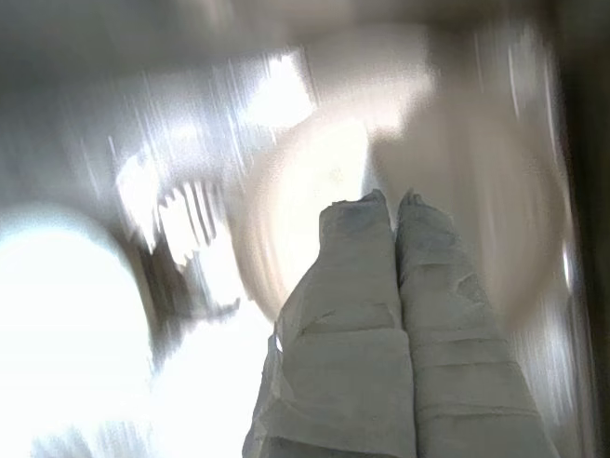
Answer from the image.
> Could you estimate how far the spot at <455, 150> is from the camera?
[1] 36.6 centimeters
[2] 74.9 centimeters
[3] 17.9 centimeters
1
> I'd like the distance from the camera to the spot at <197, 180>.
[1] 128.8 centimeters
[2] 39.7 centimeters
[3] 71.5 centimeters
2
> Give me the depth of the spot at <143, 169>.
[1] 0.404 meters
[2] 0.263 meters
1
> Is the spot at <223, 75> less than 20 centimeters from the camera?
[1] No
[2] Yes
1
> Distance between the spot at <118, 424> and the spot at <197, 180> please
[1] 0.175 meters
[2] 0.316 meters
1
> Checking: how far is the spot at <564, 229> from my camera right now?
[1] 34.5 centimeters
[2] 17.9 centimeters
1
